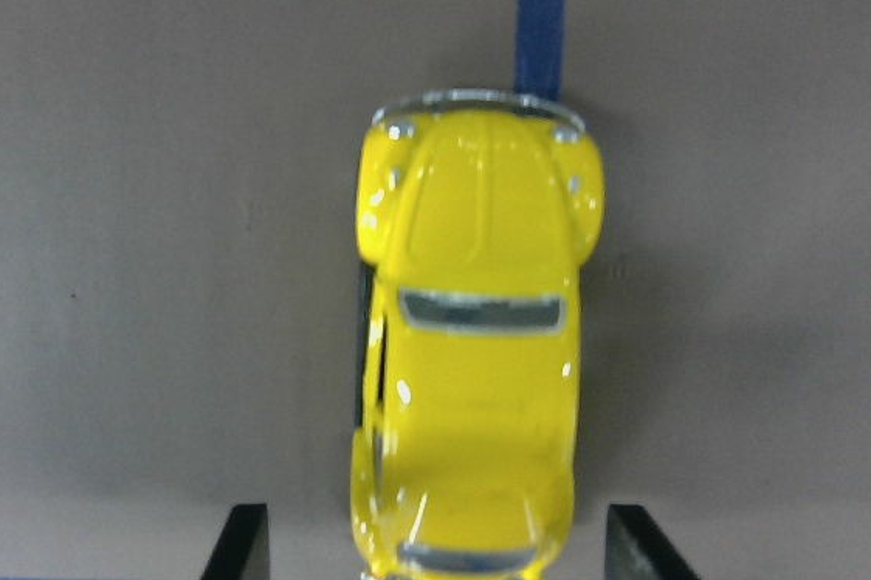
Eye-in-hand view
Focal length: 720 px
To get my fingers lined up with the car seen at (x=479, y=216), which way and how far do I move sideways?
0.6 centimeters to the right

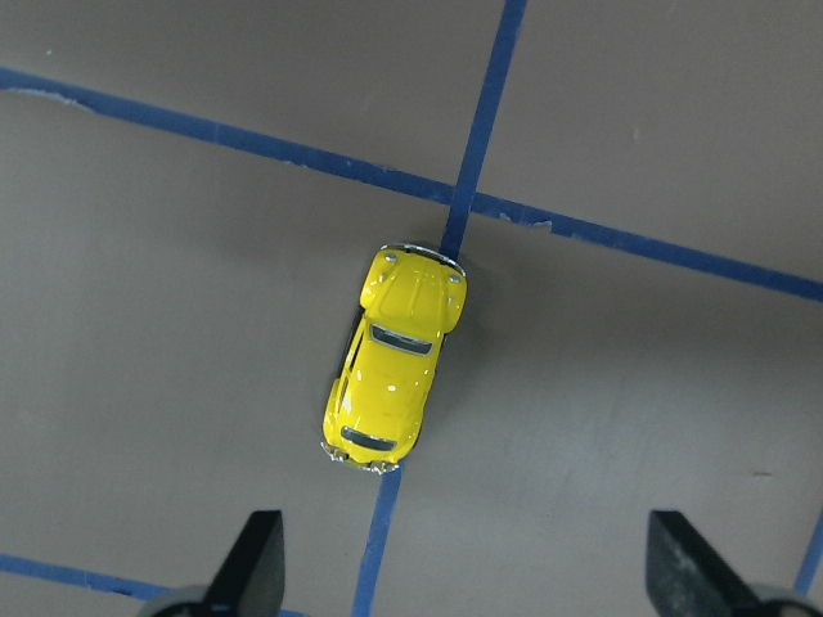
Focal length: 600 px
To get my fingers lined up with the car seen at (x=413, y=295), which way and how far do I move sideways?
1.4 centimeters to the left

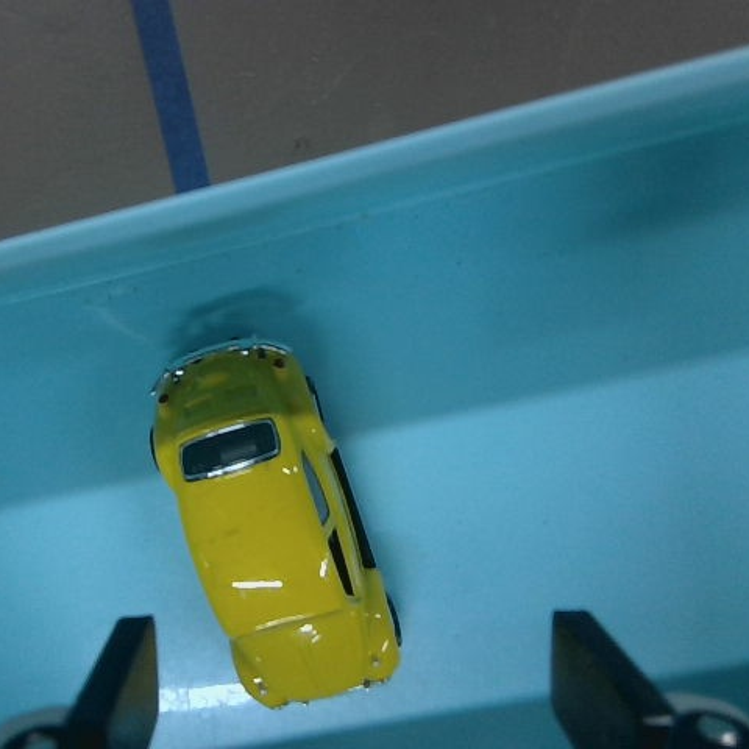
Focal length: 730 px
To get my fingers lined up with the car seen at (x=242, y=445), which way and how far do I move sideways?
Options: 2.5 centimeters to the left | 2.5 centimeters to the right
2.5 centimeters to the left

